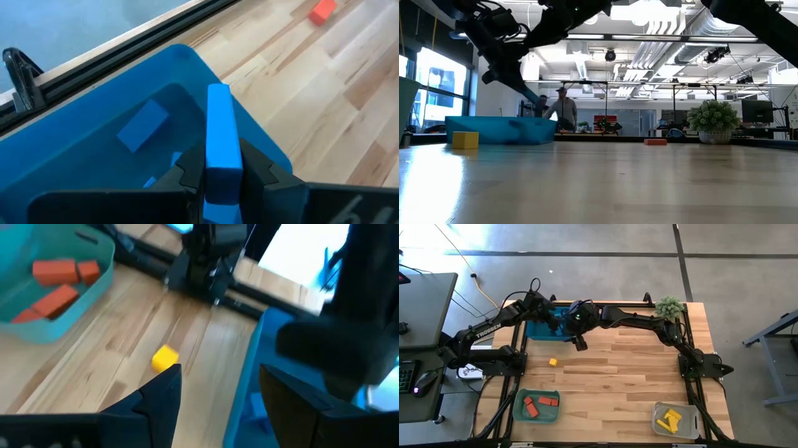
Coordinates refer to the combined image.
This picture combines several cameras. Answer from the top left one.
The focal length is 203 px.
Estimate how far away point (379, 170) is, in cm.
30.1
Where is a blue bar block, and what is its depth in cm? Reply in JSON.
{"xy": [221, 133], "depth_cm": 9.4}
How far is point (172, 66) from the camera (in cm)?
25.4
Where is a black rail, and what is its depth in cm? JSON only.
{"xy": [125, 44], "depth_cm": 27.1}
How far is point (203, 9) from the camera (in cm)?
32.2
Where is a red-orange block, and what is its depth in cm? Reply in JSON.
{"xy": [322, 10], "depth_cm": 37.4}
